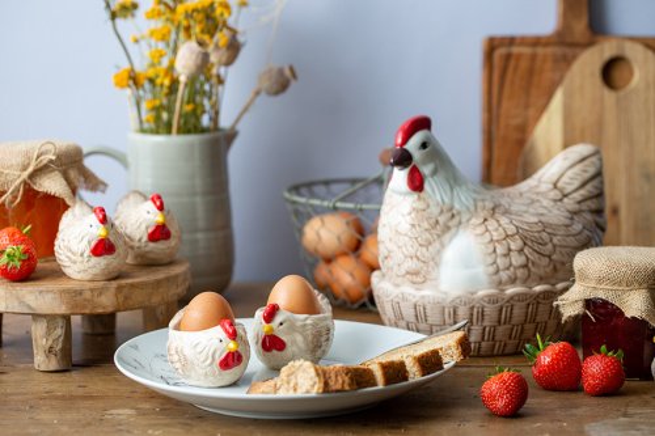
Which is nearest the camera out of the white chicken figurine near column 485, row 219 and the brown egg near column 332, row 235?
the white chicken figurine
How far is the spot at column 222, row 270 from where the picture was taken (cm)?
approximately 124.0 centimetres
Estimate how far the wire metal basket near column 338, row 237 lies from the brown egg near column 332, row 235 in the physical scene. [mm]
approximately 8 millimetres
